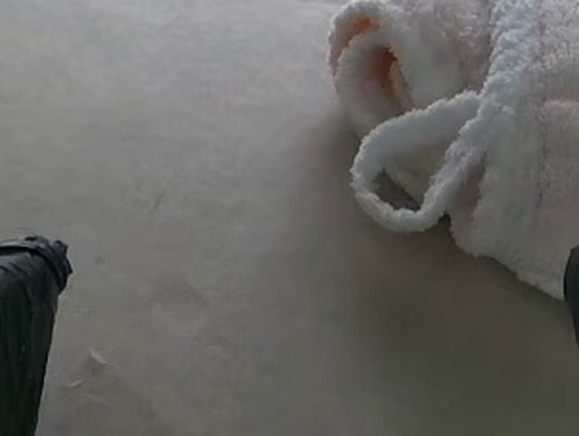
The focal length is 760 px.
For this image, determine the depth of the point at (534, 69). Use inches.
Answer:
approx. 5.4 in
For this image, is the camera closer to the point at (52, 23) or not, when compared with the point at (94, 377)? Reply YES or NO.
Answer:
NO
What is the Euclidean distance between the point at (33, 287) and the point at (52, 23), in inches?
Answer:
approx. 4.5 in
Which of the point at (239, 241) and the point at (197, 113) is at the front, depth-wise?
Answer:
the point at (239, 241)
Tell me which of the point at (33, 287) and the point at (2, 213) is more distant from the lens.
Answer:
the point at (2, 213)
